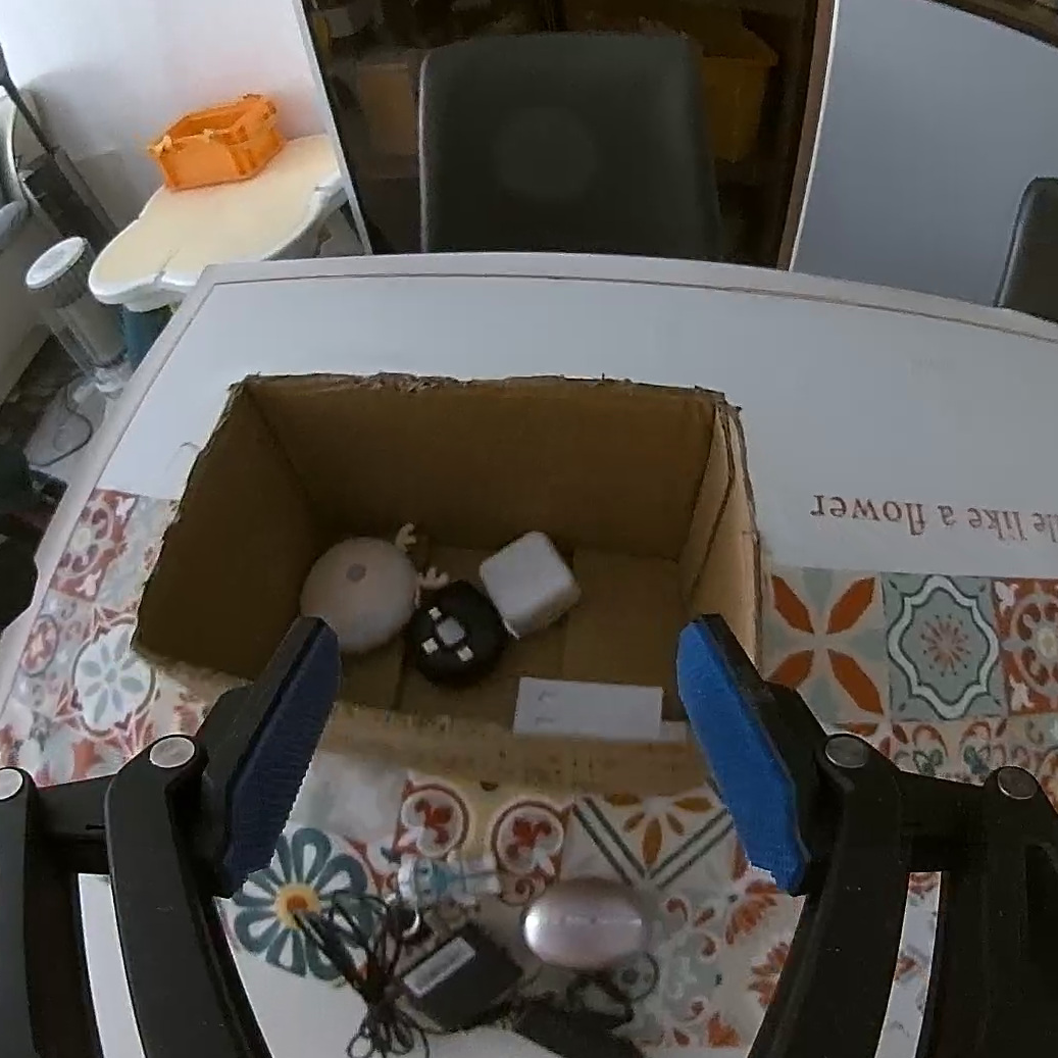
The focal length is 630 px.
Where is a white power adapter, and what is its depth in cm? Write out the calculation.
Location: (530, 585)
Edges: (506, 545), (553, 622)
Span in pixels = √((553 - 506)² + (622 - 545)²) = 90 px
True span ≈ 4.9 cm
Distance = focal length × true span / span in pixels = 630 × 4.9 / 90 = 34.3 cm
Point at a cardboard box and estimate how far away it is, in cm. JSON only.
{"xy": [632, 479], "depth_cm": 30.5}
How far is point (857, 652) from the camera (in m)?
0.32
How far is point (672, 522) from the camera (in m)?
0.33
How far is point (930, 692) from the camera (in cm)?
29.9
